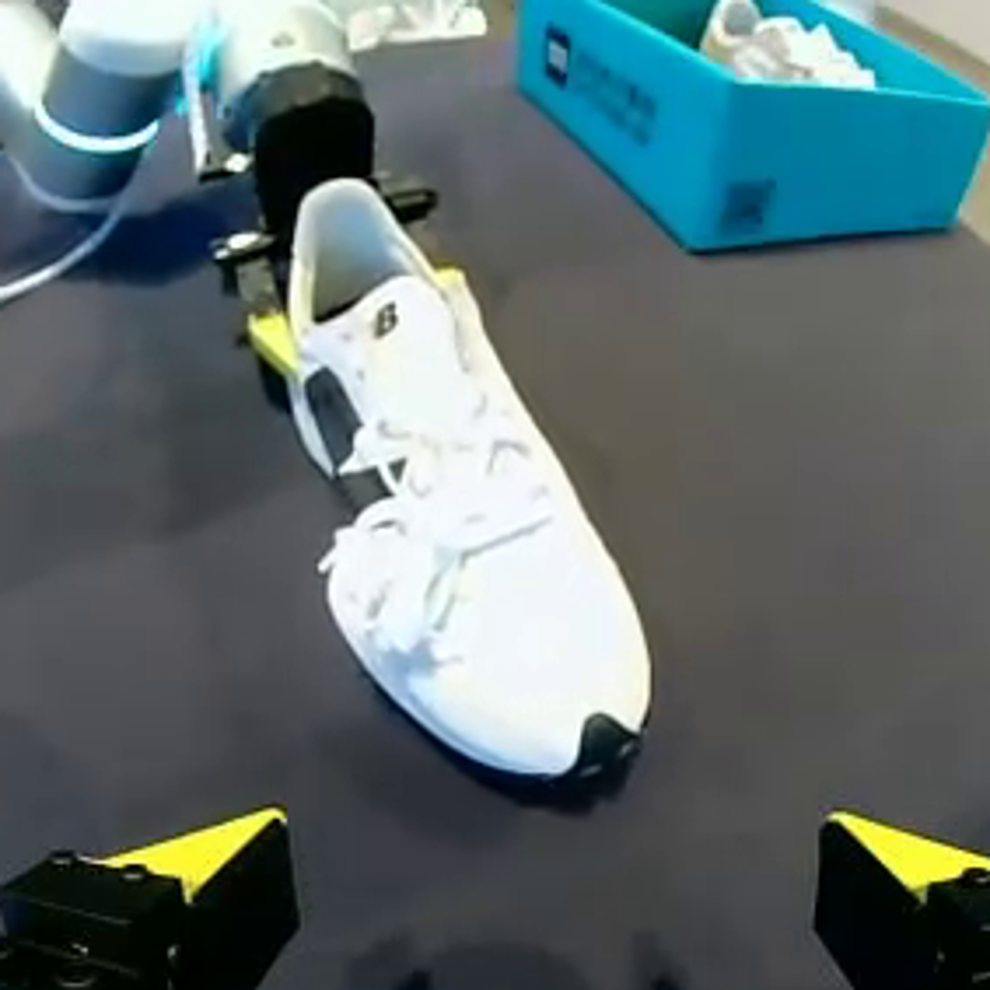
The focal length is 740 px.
Query: Depth of the shoe at (477,592) from the viewer, in centimetres? A rough figure will do. Number only.
Result: 25
Query: will need to grip the shoe at (477,592), how wide is it
Give it in centimetres. A rough figure will do. Number only.
Result: 10
Query: What's the distance from my viewpoint to the box at (739,162), in centimetres? A rough figure will do. Number only.
Result: 44
